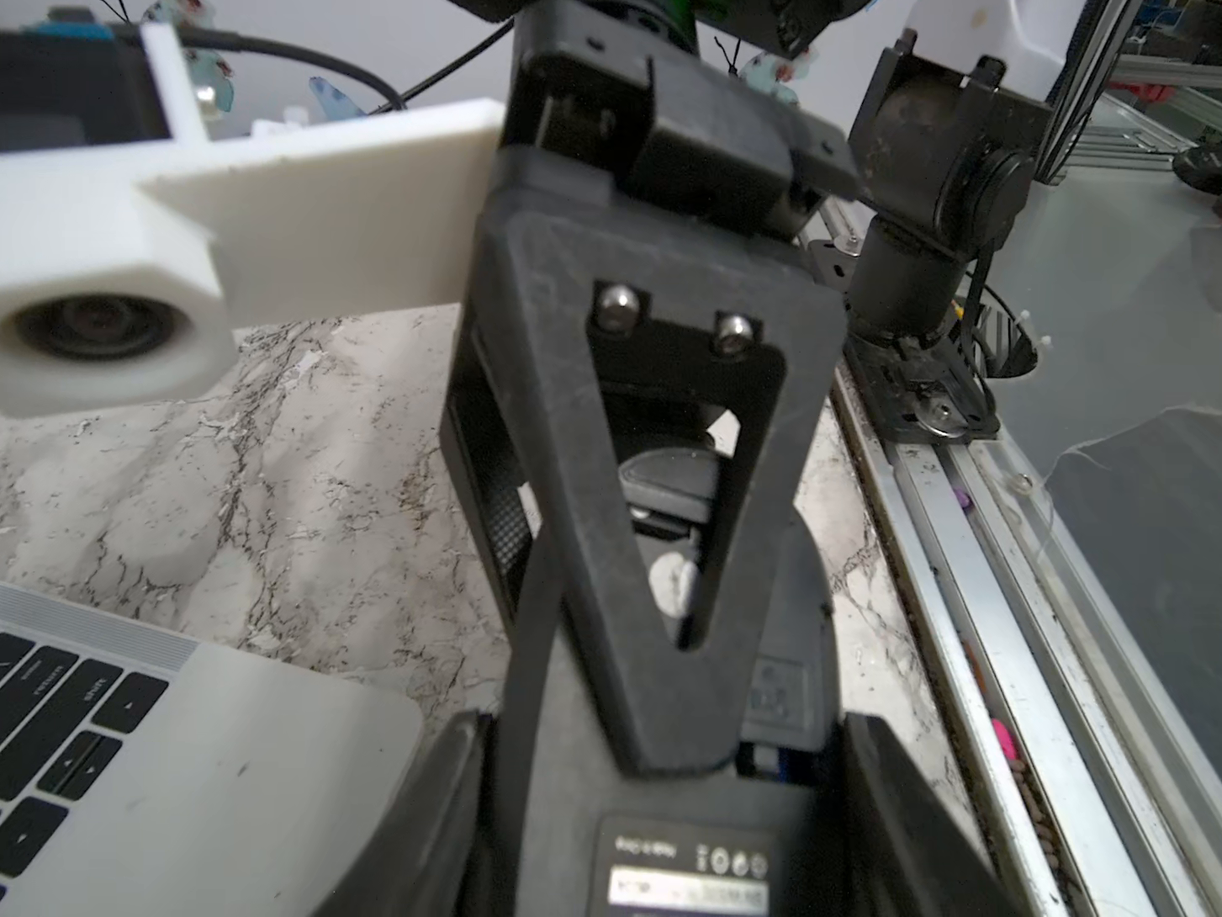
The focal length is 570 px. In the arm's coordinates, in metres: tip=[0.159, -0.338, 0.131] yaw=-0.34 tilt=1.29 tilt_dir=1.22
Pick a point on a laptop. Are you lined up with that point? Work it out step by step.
Laptop: at (91, 764)
Spot straight below the gripper: (645, 894)
Error right in the image ≈ -0.181 m
Error up in the image ≈ 0.027 m
Image right, in the arm's axes = (cos(yaw), sin(yaw)) = (cos(-0.34), sin(-0.34)) = (0.943, -0.333)
Image up, in the arm's axes = (-sin(yaw), cos(yaw)) = (0.333, 0.943)
Move = error right * image right + error up * image up = -0.181 * (0.943, -0.333) + 0.027 * (0.333, 0.943) = (-0.162, 0.086) m
Goal = tip + move = (0.159, -0.338) + (-0.162, 0.086) = (-0.003, -0.252) m
Length of the move = sqrt((-0.162)^2 + 0.086^2) = 0.183 m
Lined up (within 0.02 m)? 0.183 >= 0.02, so no
